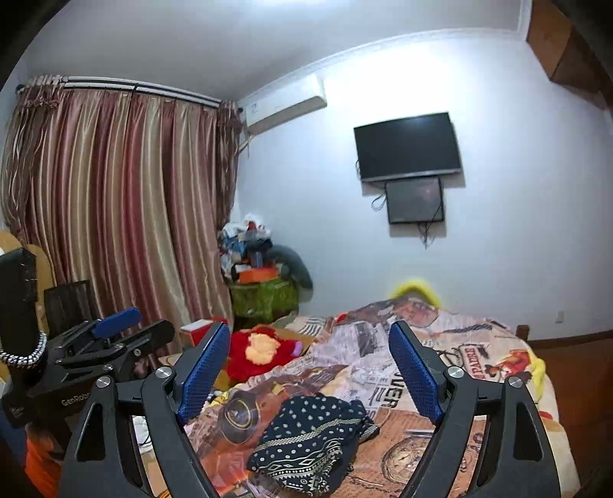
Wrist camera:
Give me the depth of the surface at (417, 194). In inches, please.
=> 55.3 in
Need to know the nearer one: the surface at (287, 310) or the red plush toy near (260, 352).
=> the red plush toy near (260, 352)
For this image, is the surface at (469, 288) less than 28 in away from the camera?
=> no
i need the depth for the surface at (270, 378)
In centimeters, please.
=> 58.3 cm
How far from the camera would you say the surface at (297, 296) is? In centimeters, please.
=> 210.2 cm
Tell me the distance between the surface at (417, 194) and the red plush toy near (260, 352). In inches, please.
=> 52.1 in
